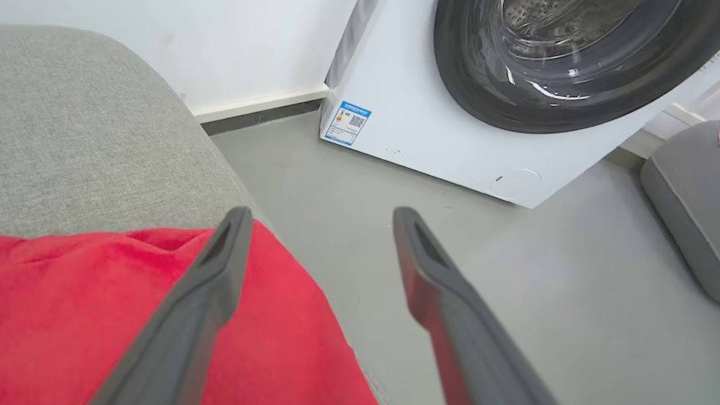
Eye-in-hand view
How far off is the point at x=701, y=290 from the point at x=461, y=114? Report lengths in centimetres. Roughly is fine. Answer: About 90 centimetres apart.
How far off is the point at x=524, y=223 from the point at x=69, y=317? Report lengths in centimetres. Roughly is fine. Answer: About 101 centimetres apart.
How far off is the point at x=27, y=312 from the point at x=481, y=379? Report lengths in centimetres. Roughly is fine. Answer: About 16 centimetres apart.
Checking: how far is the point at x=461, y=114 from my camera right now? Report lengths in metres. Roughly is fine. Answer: Somewhere near 0.79 metres.
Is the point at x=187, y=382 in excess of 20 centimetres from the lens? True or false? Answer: False
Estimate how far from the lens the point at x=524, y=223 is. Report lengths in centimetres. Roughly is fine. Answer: It's about 98 centimetres away.
